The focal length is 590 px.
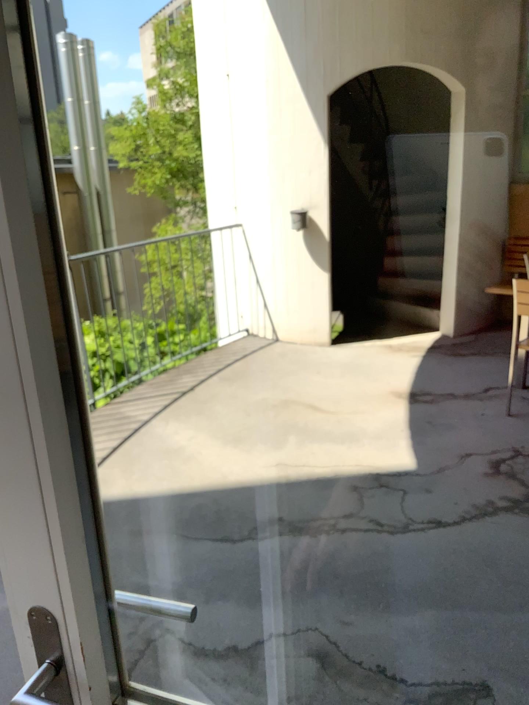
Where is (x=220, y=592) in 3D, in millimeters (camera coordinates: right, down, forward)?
(-152, 879, 2107)

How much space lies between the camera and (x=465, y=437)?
110 cm

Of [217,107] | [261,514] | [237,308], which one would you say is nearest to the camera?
[217,107]

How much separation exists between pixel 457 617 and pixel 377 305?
2.25 feet

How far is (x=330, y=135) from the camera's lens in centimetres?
219

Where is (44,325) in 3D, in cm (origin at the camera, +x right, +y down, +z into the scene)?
(-21, -2, 58)

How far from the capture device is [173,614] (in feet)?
4.96

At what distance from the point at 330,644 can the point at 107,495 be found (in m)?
0.96

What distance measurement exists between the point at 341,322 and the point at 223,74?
4.65 ft

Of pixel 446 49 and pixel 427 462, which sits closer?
pixel 427 462

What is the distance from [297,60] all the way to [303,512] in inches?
60.4

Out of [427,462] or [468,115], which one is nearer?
[468,115]

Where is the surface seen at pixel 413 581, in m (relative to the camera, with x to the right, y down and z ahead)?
(0.34, 0.53, 1.34)

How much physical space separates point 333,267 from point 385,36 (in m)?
0.91

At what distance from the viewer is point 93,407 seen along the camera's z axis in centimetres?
146

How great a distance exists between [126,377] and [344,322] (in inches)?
42.5

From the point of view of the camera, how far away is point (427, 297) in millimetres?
1122

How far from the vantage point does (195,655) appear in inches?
74.6

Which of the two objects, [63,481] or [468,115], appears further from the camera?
[468,115]

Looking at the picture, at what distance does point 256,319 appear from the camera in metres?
1.13

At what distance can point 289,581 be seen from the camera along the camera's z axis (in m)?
2.13

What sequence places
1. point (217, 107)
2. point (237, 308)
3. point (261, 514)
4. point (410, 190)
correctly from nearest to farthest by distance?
point (410, 190) < point (217, 107) < point (237, 308) < point (261, 514)

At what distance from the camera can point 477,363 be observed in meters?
1.09
